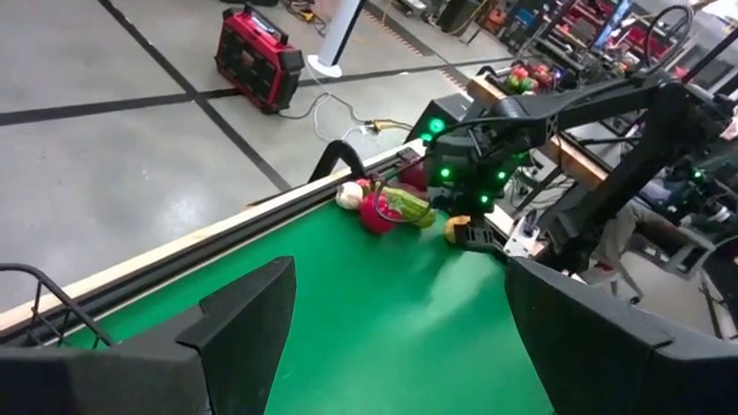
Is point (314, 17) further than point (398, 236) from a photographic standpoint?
Yes

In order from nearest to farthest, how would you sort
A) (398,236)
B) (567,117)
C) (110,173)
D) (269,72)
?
1. (567,117)
2. (398,236)
3. (110,173)
4. (269,72)

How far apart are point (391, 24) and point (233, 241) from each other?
4.95m

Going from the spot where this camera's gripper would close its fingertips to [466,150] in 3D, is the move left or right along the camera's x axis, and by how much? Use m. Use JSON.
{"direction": "right", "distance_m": 0.126}

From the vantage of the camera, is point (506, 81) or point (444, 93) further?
point (444, 93)

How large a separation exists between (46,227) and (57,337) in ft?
4.02

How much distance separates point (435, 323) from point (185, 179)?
1458 mm

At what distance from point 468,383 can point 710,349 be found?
509mm

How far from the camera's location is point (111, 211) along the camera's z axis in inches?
54.82

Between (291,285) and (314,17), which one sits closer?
(291,285)

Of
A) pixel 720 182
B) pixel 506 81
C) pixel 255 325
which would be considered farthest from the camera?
pixel 506 81

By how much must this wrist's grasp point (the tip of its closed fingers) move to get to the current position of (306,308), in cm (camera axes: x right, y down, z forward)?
(-9.3, 10.6, 36.8)

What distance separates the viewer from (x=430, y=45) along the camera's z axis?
4.89 meters

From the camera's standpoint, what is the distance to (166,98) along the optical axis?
6.391 feet

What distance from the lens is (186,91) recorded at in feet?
6.75

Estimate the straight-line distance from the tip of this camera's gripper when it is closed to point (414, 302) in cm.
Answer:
47.7

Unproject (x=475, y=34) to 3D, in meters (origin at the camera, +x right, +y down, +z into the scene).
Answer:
(1.611, -2.729, 5.732)

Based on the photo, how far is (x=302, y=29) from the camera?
336.8 centimetres

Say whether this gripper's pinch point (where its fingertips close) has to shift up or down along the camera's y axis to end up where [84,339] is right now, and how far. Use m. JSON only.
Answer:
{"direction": "down", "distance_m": 0.101}

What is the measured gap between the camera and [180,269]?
1.403 feet

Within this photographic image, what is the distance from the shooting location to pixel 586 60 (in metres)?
2.57

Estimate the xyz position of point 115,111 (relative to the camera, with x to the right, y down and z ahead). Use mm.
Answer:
(-1196, -466, 1732)

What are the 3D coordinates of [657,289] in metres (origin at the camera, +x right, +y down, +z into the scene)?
(2.296, 0.634, 2.959)

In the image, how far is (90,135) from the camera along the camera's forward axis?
1.57 metres

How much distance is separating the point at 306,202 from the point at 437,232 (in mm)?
266

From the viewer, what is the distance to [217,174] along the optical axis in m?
1.75

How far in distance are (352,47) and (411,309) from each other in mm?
3488
